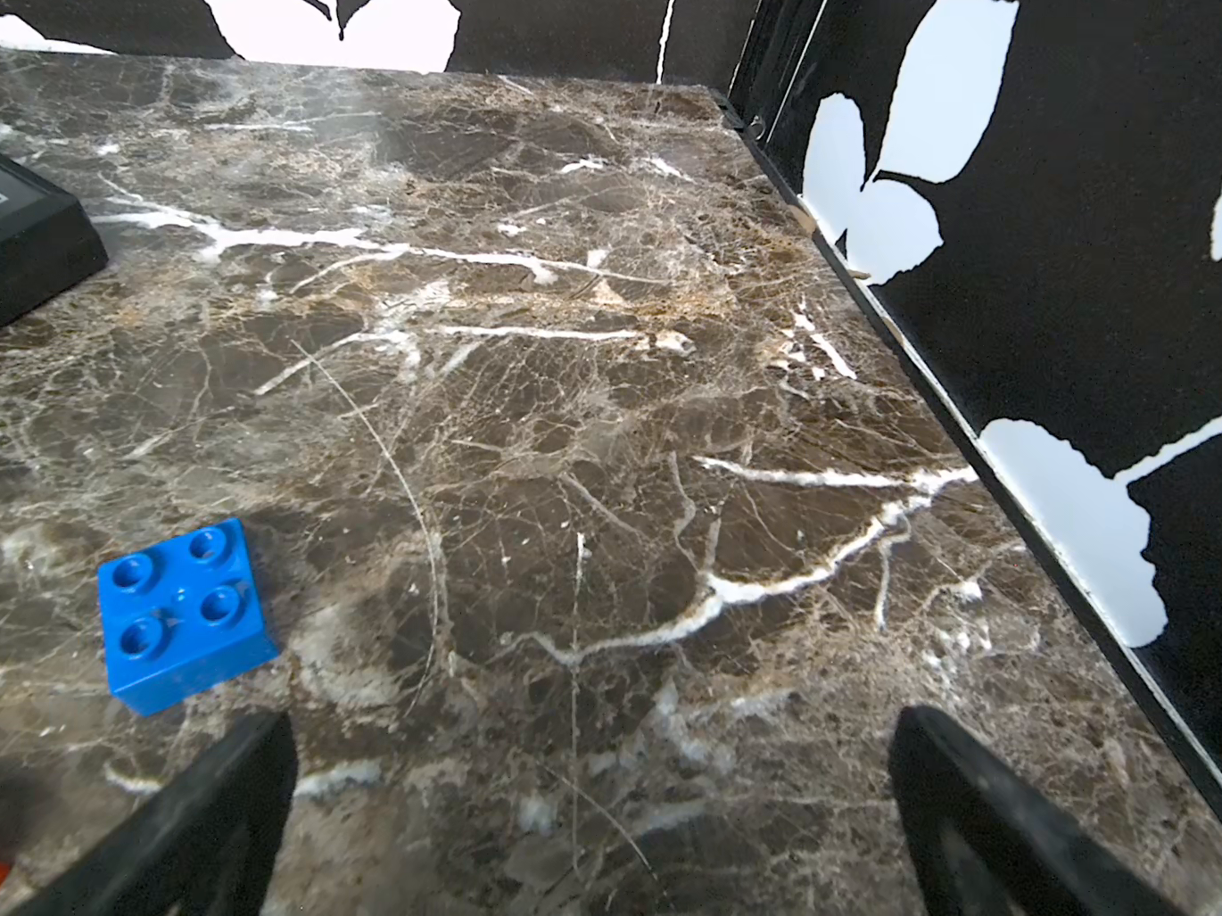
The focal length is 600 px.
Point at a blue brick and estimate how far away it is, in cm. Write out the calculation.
Pixel: (181, 615)
Opposite edges: (154, 546), (204, 689)
Size in pixels = sqrt((204 - 154)^2 + (689 - 546)^2) = 151 px
Actual size ≈ 3.6 cm
Distance = focal length * actual size / size in pixels = 600 * 3.6 / 151 = 14.3 cm
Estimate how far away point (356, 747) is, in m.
0.152
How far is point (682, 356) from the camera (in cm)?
25.7
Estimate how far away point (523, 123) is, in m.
0.348
